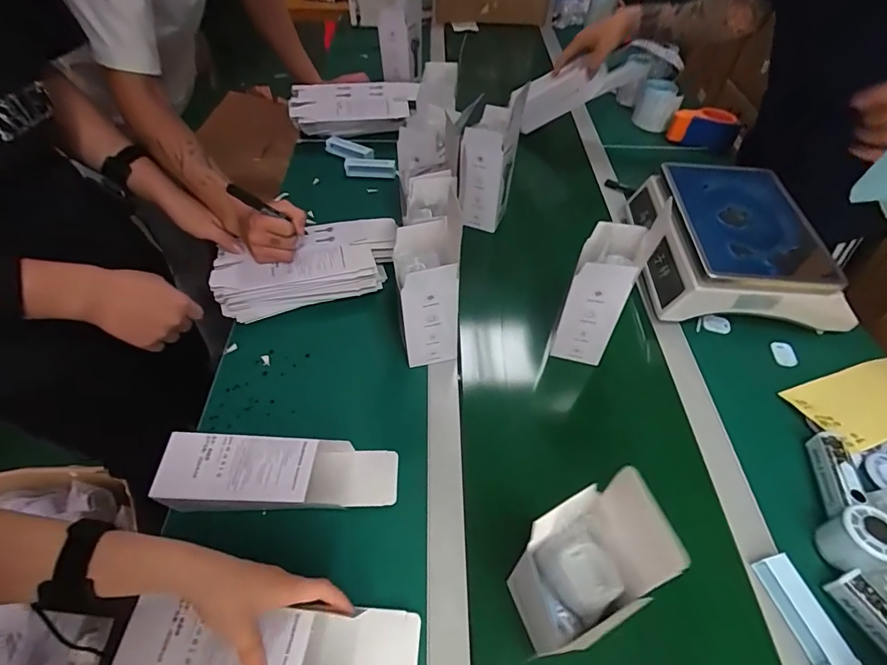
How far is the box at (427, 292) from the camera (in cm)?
60.2
